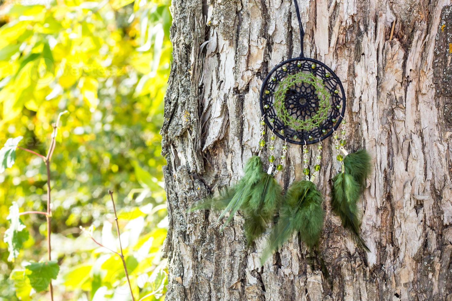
Distance between the silver chain at [305, 160] and the green crochet spiral at [320, 96] please
Answer in inches. 3.4 inches
Figure out the depth difference between the green leaf at [15, 232] and the closer green crochet spiral at [320, 96]
Answer in inches. 5.0 inches
In the actual world, the green feather at [249, 200] is how far from the green leaf at [15, 232]? Answer in inches. 15.0 inches
What distance is the green feather at [249, 200] from the camera at? Answer in inches. 25.2 inches
From where this photo was taken, how far away is the silver chain at [305, 160]? Answer in inches. 25.3 inches
Estimate depth: the spot at [253, 119]. Answer in inches. 25.9 inches
